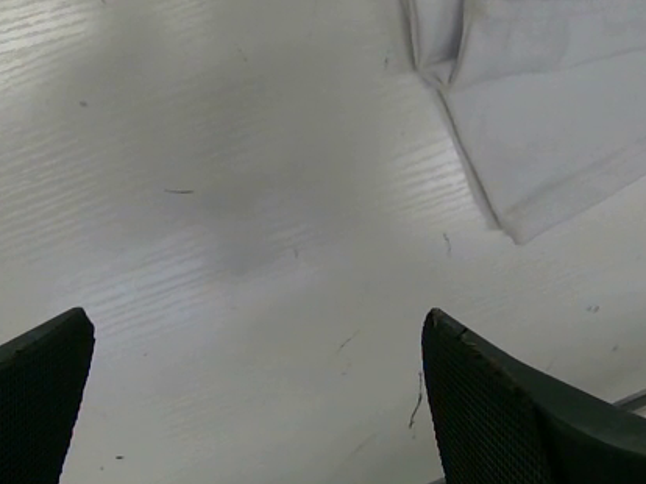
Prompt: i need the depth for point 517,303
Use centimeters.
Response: Roughly 37.0cm from the viewpoint.

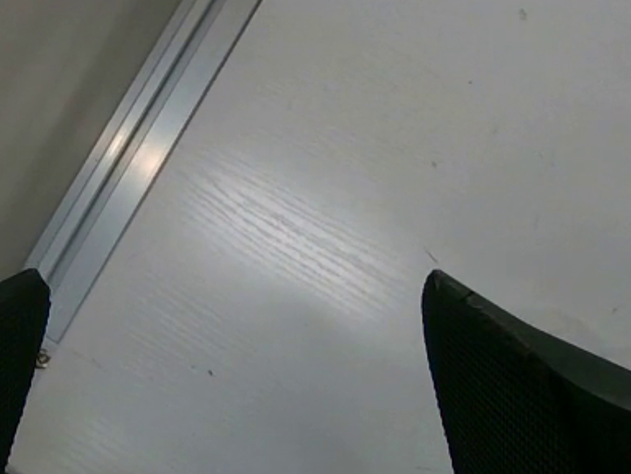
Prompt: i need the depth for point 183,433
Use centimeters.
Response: Roughly 39.5cm from the viewpoint.

